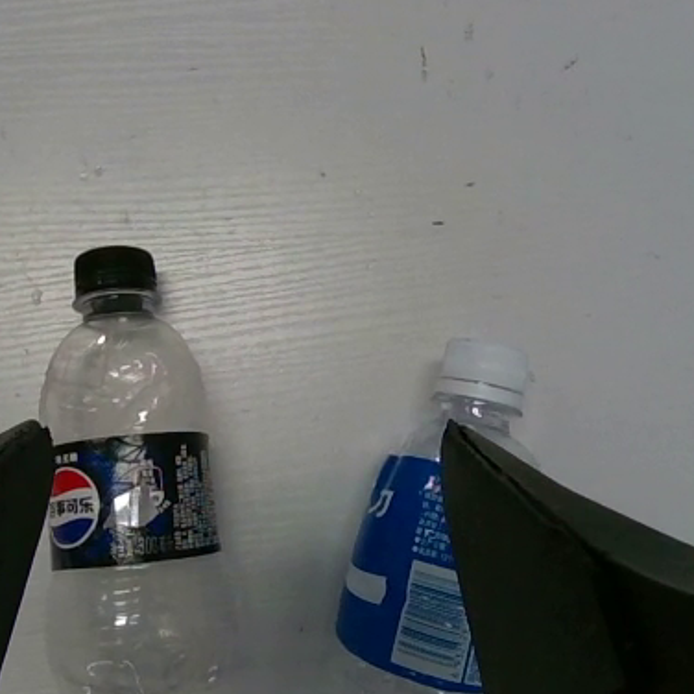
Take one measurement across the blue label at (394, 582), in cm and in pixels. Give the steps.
Real size ≈ 6.4 cm
Edges: (375, 484), (413, 680)
Size in pixels = √((413 − 375)² + (680 − 484)²) = 200 px
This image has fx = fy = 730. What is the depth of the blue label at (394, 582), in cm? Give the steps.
Distance from the camera = focal length × real size ÷ size in pixels = 730 × 6.4 ÷ 200 = 23.4 cm
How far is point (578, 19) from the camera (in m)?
0.310
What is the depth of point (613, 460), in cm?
29.7
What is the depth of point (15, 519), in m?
0.129
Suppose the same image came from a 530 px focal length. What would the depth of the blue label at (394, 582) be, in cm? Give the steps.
Distance from the camera = focal length × real size ÷ size in pixels = 530 × 6.4 ÷ 200 = 17.0 cm
